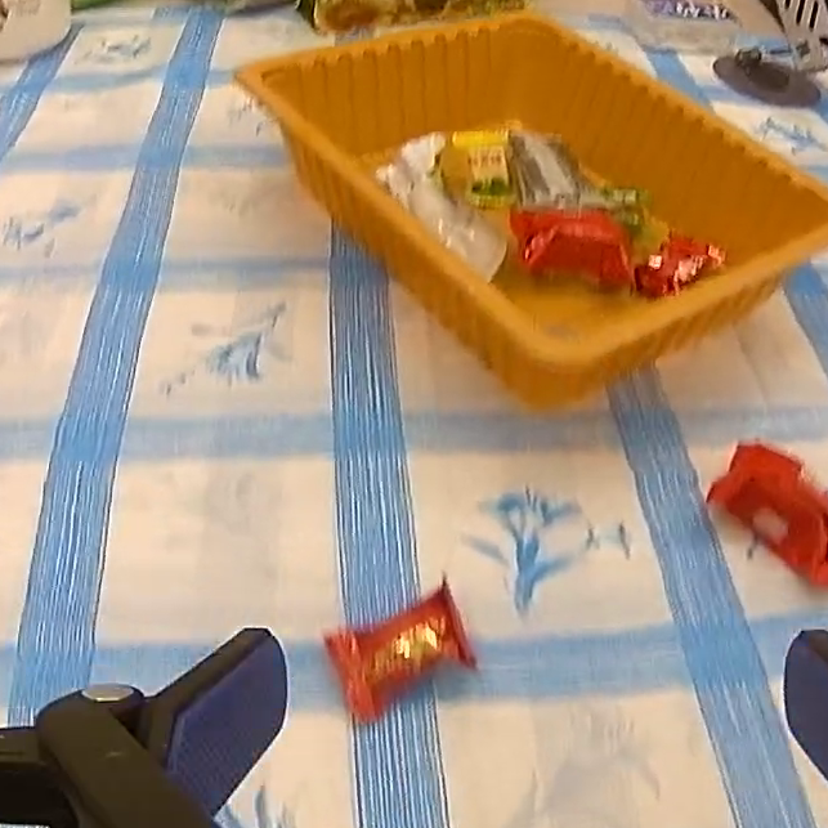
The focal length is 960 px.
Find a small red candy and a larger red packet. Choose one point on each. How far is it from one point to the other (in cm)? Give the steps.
Small red candy: at (401, 647), depth ~ 30.8 cm
Larger red packet: at (784, 508), depth ~ 37.1 cm
Offset across the image ~ 14.8 cm
Depth offset = 37.1 - 30.8 = 6.3 cm
Distance = sqrt(offset across the image**2 + depth offset**2) = sqrt(14.8**2 + 6.3**2) = 16.1 cm
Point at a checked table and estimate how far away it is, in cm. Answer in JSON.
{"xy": [45, 420], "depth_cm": 37.2}
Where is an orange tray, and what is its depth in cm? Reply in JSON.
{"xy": [562, 367], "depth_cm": 34.8}
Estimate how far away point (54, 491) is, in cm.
34.8
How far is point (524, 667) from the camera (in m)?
0.327
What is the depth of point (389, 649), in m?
0.308
